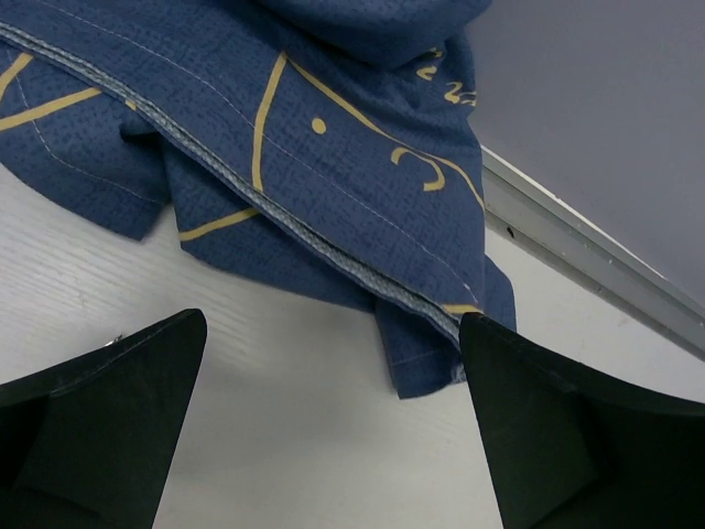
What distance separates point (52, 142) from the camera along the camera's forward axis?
14.7cm

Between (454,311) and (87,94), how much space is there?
16.2cm

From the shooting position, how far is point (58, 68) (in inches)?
5.75

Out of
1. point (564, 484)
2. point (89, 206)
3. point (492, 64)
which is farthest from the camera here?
point (492, 64)

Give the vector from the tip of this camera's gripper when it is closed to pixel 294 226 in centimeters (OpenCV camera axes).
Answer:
(-1.5, -3.5, 1.9)

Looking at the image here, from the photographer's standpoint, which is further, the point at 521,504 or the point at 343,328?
the point at 343,328

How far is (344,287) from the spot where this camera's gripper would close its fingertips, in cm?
7.6

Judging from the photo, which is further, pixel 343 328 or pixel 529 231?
pixel 529 231

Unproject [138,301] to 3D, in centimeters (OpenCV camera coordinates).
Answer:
(-9.7, 1.4, 19.8)

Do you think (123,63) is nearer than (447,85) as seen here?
Yes

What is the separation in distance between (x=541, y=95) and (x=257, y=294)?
0.597 feet

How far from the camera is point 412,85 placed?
21.4 centimetres

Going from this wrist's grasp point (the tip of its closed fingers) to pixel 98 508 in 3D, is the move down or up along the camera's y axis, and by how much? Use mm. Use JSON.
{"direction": "down", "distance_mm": 32}

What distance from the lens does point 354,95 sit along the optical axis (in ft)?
0.64

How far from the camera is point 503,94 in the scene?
0.773 ft

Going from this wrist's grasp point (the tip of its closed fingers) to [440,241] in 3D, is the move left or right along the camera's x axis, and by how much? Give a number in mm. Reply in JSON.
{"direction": "right", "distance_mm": 47}

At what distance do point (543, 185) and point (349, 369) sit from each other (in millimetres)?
189

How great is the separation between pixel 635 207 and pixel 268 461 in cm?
27.9

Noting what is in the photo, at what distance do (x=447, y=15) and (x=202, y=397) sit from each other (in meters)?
0.20

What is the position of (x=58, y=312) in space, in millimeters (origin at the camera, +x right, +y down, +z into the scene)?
(-126, 18, 186)

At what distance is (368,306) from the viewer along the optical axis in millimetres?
240

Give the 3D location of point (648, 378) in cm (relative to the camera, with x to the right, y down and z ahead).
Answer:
(23.2, 8.2, 32.9)

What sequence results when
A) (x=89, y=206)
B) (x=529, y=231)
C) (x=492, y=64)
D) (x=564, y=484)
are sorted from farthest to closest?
1. (x=529, y=231)
2. (x=492, y=64)
3. (x=89, y=206)
4. (x=564, y=484)

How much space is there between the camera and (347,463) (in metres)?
0.23

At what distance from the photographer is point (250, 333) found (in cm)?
21.7

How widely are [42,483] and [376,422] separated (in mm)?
185

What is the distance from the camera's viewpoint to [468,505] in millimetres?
256
